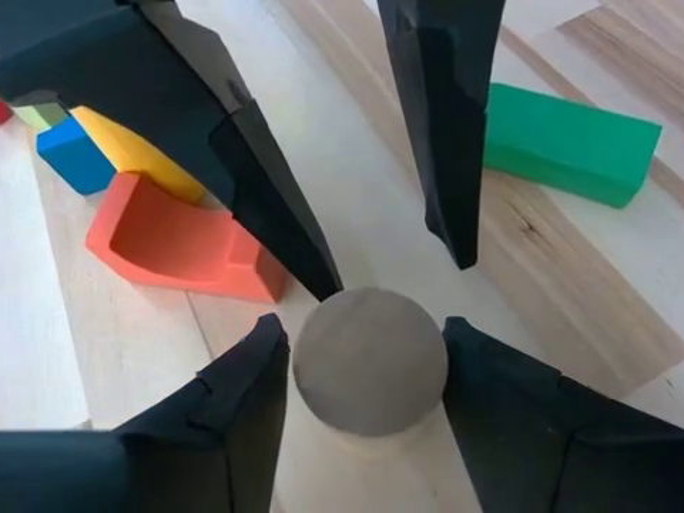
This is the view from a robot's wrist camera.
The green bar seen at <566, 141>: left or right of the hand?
Easy: right.

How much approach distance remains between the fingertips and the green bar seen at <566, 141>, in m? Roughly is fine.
Approximately 0.07 m.

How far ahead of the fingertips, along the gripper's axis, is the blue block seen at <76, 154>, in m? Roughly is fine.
Estimated 0.08 m.

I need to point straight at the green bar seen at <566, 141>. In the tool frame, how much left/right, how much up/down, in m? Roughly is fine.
The sideways and vertical offset from the gripper's axis to the green bar seen at <566, 141> is 0.08 m right and 0.04 m up.

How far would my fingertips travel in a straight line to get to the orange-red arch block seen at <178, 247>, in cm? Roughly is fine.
The gap is 8 cm.

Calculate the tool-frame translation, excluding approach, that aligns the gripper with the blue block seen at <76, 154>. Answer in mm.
The gripper should go 103 mm left and 34 mm up.

